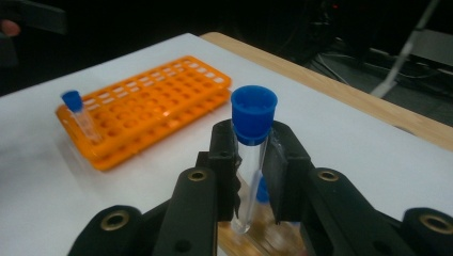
<question>Find the true width of the blue cap located at (253, 98).</question>
<answer>12 mm.</answer>
<question>Pick the farther one: the orange rack or the blue-capped test tube located at (71, 97).</question>
<answer>The orange rack.</answer>
<question>distance camera the blue cap located at (253, 98)</question>
<answer>72 mm.</answer>
<question>How far apart, point to point, are the blue cap located at (253, 98) and the orange rack located at (149, 105)?</question>
<answer>290 mm.</answer>
